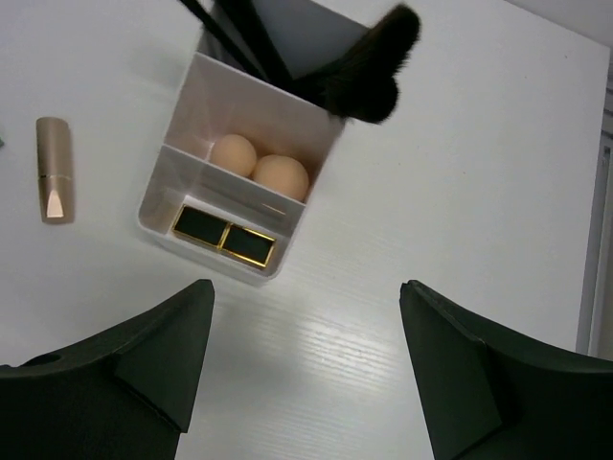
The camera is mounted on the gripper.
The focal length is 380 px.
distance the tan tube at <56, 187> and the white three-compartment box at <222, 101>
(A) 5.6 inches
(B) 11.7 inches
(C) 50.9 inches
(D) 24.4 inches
(A)

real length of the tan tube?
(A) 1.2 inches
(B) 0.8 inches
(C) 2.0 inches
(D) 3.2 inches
(D)

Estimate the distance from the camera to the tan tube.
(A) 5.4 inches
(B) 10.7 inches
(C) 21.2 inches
(B)

